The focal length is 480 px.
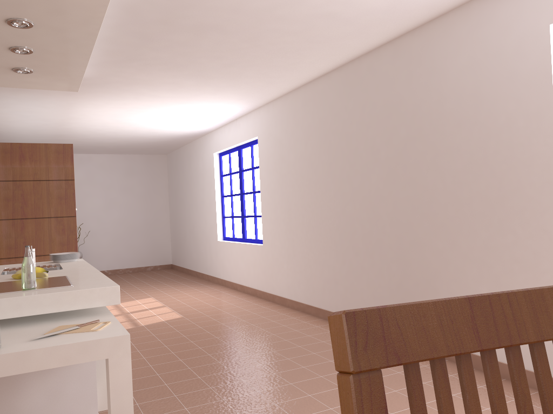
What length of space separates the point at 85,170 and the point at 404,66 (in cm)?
769

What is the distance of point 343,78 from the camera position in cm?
454

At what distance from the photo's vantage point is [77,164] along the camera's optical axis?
31.7 ft

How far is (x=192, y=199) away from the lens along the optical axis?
8941 mm

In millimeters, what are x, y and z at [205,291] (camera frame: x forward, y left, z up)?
(7109, 1054, -1263)

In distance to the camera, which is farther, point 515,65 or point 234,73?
point 234,73

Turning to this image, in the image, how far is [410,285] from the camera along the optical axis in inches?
151

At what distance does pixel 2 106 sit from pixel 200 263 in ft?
14.0

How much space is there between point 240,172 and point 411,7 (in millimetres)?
4164

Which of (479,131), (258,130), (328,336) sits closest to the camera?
(479,131)

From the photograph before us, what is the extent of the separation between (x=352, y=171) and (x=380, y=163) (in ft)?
1.31

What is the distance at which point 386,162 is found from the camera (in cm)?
403

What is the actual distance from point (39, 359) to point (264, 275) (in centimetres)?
440

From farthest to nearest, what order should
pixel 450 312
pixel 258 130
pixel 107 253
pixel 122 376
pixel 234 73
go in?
pixel 107 253 → pixel 258 130 → pixel 234 73 → pixel 122 376 → pixel 450 312

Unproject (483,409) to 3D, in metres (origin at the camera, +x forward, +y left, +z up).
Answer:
(2.65, -1.14, -1.12)

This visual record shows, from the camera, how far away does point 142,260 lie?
10182 millimetres

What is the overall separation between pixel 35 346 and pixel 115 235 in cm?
831

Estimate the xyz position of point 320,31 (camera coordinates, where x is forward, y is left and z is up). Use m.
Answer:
(3.63, -0.33, 1.33)

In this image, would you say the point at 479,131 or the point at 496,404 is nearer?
the point at 496,404

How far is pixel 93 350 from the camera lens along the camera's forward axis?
6.66ft

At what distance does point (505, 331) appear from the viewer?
0.49 meters

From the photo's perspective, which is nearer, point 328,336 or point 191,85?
point 328,336

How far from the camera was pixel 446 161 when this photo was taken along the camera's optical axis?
3455 mm
